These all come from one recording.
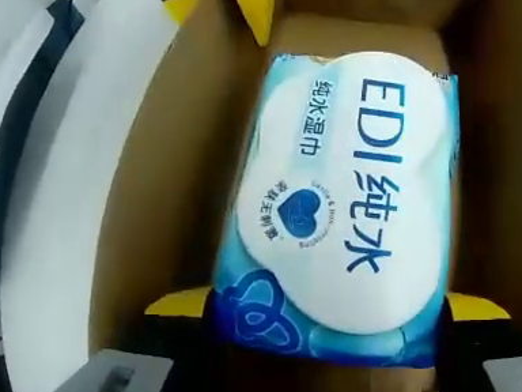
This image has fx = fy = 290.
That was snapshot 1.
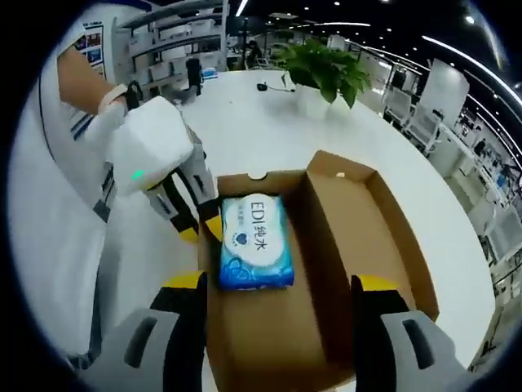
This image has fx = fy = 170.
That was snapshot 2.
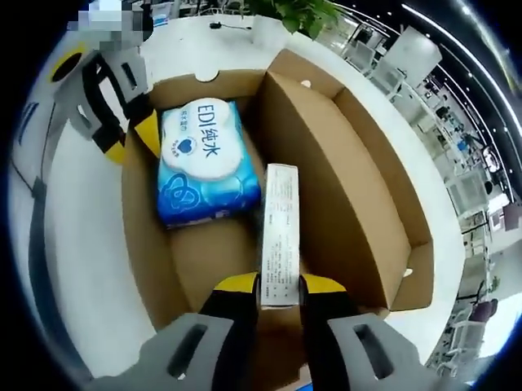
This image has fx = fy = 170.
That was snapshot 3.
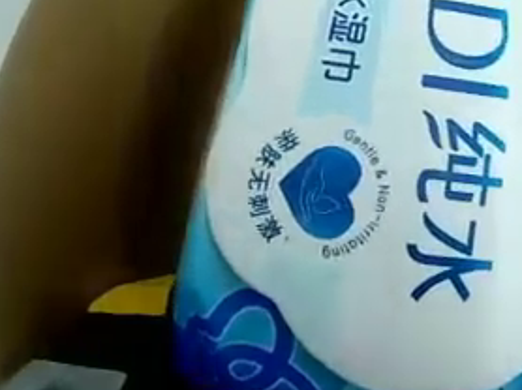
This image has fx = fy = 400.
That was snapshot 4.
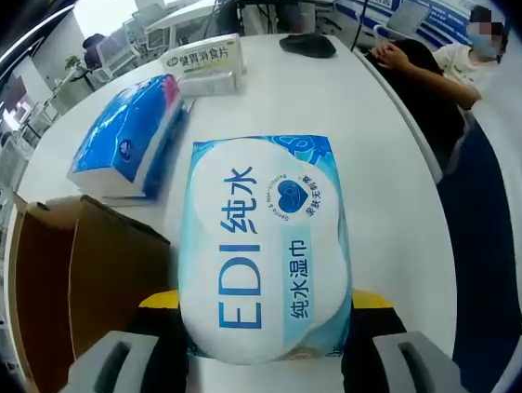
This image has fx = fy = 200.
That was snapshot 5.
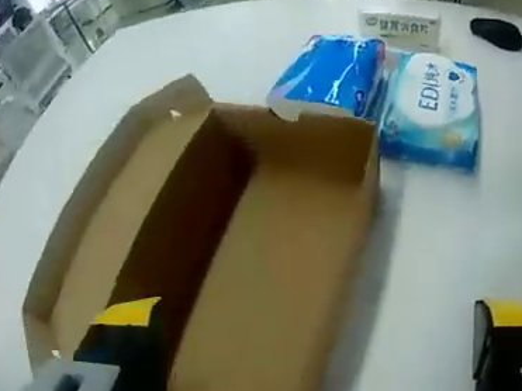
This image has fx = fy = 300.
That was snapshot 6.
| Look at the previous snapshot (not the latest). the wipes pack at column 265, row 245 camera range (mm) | 83 |
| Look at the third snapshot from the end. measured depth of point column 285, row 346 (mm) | 76 |
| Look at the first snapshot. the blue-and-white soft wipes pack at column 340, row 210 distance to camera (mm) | 92 |
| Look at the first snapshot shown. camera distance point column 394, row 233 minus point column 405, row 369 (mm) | -35 |
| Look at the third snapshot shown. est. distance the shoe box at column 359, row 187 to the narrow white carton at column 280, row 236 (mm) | 86 |
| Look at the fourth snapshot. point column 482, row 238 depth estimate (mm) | 62 |
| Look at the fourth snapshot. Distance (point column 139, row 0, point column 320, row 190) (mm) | 65 |
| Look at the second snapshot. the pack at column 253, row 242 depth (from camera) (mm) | 213 |
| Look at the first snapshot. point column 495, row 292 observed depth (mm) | 95 |
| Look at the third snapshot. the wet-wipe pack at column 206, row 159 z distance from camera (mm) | 137 |
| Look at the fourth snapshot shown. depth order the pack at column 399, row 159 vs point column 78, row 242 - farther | point column 78, row 242 |
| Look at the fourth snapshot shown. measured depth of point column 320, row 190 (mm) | 70 |
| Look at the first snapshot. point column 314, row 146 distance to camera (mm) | 100 |
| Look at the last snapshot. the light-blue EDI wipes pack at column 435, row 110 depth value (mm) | 227 |
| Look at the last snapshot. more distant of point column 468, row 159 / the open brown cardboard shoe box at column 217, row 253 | open brown cardboard shoe box at column 217, row 253 |
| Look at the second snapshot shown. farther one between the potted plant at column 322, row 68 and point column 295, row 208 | potted plant at column 322, row 68 |
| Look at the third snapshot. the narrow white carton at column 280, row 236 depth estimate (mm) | 129 |
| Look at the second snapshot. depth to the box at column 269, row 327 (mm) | 192 |
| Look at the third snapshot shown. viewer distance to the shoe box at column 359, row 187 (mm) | 146 |
